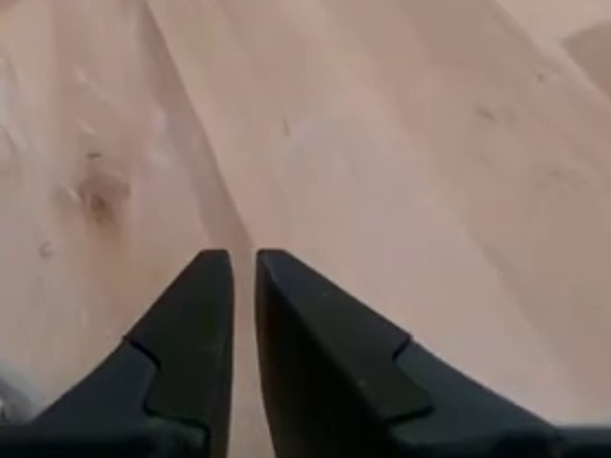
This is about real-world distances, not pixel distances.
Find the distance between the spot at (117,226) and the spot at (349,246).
0.055 m
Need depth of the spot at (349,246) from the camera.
0.162 m
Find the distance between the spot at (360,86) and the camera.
0.181 m
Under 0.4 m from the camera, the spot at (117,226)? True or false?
true
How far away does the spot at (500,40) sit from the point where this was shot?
0.184 m
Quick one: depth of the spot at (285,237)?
0.164 m
